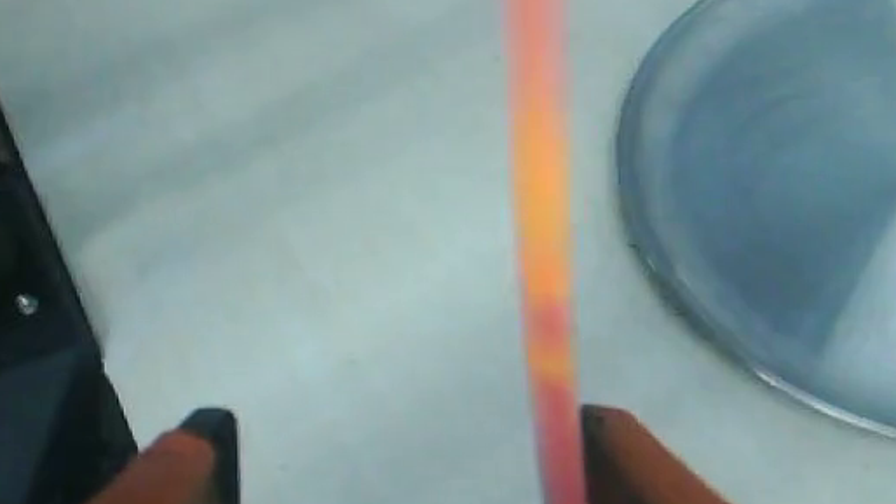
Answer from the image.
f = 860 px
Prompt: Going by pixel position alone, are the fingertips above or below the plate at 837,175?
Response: below

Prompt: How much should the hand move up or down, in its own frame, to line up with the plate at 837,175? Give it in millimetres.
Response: down by 38 millimetres

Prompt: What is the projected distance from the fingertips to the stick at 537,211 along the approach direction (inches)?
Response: about 11.5 inches

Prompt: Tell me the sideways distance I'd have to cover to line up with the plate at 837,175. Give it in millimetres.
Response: right by 198 millimetres

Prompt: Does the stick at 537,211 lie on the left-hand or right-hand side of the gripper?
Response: right

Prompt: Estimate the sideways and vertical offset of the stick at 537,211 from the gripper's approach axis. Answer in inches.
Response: right by 2.5 inches, down by 2.3 inches

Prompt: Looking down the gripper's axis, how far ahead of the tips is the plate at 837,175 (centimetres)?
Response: about 28.1 centimetres

